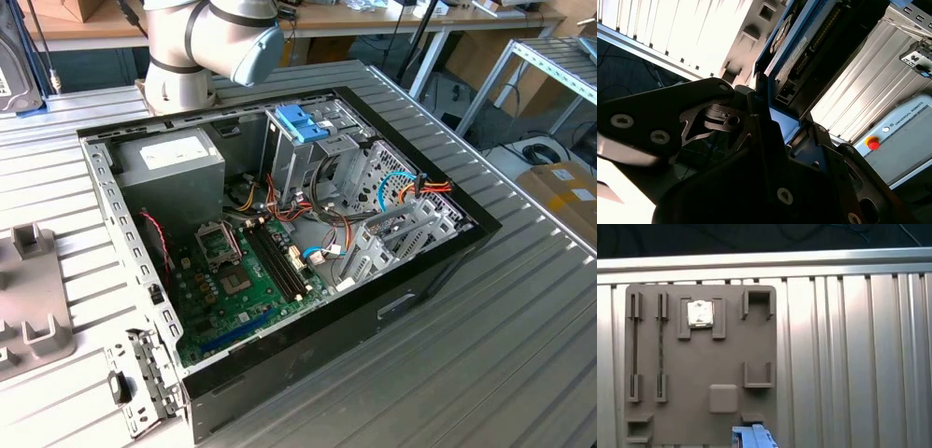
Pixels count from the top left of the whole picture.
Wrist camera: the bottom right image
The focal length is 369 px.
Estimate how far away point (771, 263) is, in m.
0.52
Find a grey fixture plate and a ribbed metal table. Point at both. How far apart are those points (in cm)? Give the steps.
Grey fixture plate: at (702, 362), depth ~ 49.9 cm
Ribbed metal table: at (896, 398), depth ~ 51.2 cm
Offset across the image ~ 27.5 cm
Depth offset = 51.2 - 49.9 = 1.3 cm
Total distance = sqrt(offset across the image**2 + depth offset**2) = sqrt(27.5**2 + 1.3**2) = 27.5 cm
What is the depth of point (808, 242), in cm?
135.7
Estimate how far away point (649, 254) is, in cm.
134.9
